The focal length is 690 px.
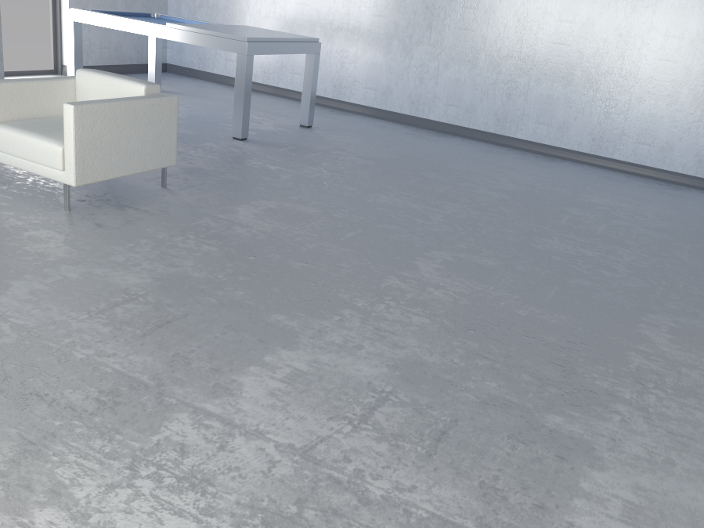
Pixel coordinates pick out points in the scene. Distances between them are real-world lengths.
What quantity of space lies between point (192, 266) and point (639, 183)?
15.4 ft

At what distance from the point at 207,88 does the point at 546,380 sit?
6.73 m

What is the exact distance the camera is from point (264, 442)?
216 centimetres

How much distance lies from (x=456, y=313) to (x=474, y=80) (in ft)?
15.4

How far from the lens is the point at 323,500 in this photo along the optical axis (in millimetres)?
1950

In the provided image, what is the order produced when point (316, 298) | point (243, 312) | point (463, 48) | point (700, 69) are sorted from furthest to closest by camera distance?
point (463, 48)
point (700, 69)
point (316, 298)
point (243, 312)

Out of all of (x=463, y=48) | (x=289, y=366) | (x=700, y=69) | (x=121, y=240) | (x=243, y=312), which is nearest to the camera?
(x=289, y=366)

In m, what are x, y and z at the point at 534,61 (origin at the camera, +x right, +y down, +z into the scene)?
(1.84, -2.04, 6.96)

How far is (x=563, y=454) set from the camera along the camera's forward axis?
2.29 metres

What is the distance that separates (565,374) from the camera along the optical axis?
2810 mm

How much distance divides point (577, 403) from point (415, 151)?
4226 mm

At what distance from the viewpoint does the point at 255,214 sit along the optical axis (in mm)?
4215

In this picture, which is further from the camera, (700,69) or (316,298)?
(700,69)

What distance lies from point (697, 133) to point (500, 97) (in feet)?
6.31

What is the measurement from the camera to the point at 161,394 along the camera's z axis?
2335mm

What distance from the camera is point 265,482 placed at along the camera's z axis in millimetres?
1989

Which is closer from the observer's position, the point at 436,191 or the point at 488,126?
the point at 436,191

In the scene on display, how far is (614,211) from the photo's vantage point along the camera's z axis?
211 inches

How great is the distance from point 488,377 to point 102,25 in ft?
17.5

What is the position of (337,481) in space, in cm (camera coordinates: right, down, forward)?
(-4, 64, 203)

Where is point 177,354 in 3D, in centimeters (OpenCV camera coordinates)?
(-65, 34, 259)

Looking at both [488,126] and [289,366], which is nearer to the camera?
[289,366]

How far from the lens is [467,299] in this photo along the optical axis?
3.40 metres
